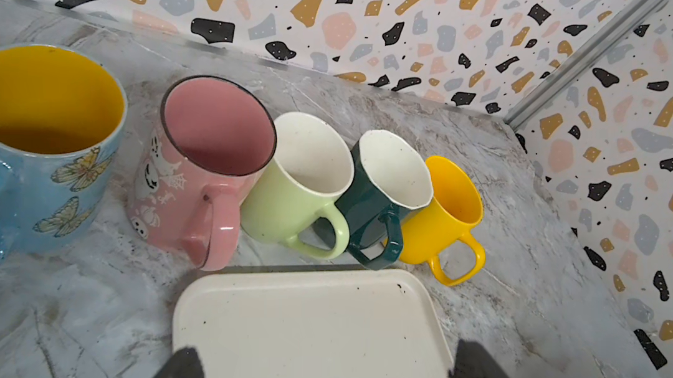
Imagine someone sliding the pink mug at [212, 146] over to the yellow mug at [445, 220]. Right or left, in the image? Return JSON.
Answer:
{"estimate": "right"}
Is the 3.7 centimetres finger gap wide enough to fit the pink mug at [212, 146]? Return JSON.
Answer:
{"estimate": false}
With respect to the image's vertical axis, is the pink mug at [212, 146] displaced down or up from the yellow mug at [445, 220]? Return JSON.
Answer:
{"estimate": "up"}
